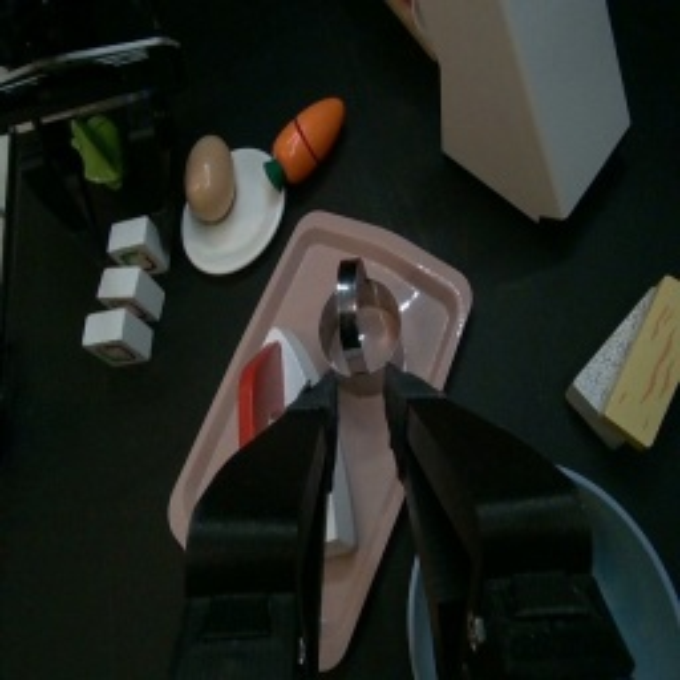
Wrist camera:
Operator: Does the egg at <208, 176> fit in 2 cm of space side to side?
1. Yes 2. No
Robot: 2
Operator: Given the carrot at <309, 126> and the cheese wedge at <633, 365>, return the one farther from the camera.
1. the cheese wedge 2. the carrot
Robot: 2
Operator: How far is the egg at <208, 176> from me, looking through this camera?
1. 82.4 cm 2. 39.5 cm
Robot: 2
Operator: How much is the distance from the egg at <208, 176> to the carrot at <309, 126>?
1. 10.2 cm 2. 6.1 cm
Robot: 1
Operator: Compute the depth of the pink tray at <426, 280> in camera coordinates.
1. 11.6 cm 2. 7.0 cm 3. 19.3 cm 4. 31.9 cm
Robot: 4
